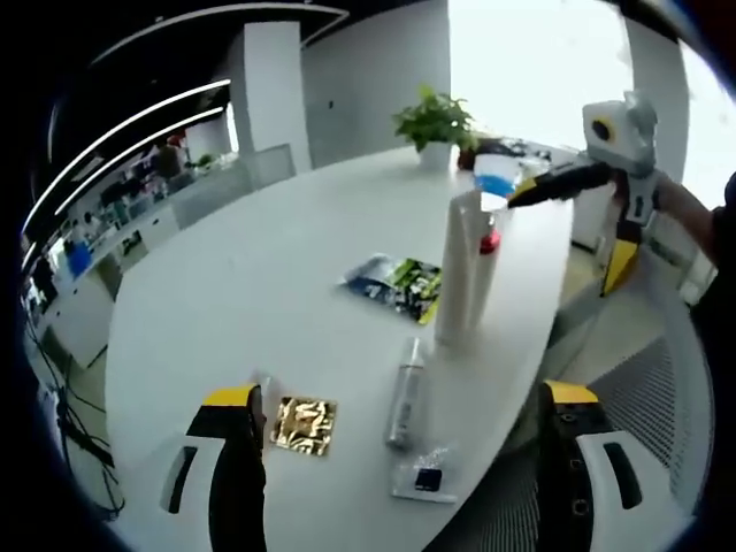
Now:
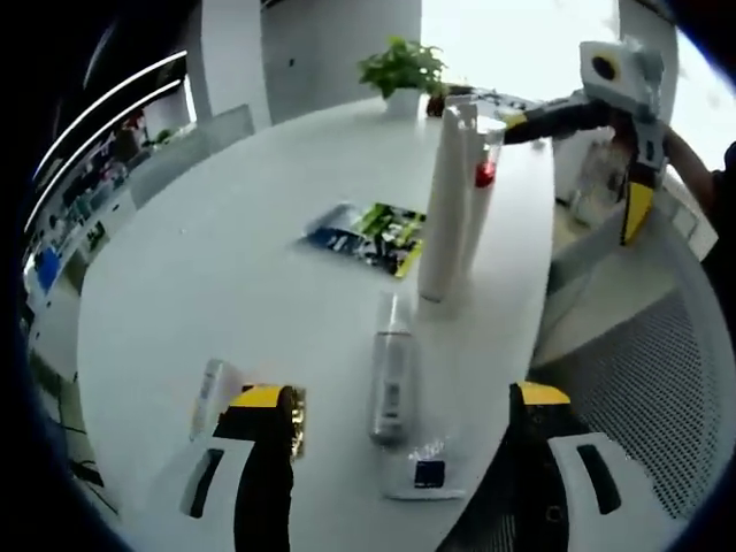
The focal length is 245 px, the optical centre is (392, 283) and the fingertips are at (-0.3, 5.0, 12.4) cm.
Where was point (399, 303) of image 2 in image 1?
[420, 344]
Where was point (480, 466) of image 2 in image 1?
[471, 477]
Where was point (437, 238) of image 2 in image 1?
[448, 297]
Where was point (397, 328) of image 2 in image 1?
[417, 363]
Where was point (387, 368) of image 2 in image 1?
[405, 392]
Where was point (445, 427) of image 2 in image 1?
[446, 442]
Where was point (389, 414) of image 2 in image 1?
[402, 425]
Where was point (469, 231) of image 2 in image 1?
[476, 292]
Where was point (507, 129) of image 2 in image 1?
[514, 199]
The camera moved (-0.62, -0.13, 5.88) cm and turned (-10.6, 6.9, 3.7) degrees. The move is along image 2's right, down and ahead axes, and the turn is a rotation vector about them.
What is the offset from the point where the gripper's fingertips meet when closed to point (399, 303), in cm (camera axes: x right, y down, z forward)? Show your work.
Same point in image 1: (420, 344)
Lens distortion: small
With the camera's turn undone = (420, 344) rotated by (10.6, -6.9, -3.7) degrees = (392, 296)
Parallax in x = 392 − 399 = -7 px, too small to triangulate
Estimated depth ≈ 23.3 cm
Right of the camera = (x − centre x) × depth ÷ focal length = (399 − 392) × 23.3 ÷ 245 = 0.7 cm
Down from the camera = (y − centre y) × depth ÷ focal length = (303 − 283) × 23.3 ÷ 245 = 1.9 cm
Offset = (right, down, depth) − fingertips = (0.7, 1.9, 23.3) − (-0.3, 5.0, 12.4) = (1.0, -3.1, 10.9) cm
Would closing now pinch that exact spot? no
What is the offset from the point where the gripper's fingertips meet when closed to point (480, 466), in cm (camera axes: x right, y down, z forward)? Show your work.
Same point in image 1: (471, 477)
Lens distortion: too large to triangulate
Estimated depth ≈ 14.0 cm
Right of the camera ≈ 6.8 cm
Down from the camera ≈ 14.1 cm
Offset = (right, down, depth) − fingertips = (6.8, 14.1, 14.0) − (-0.3, 5.0, 12.4) = (7.1, 9.1, 1.6) cm
Would closing now pinch that exact spot? no
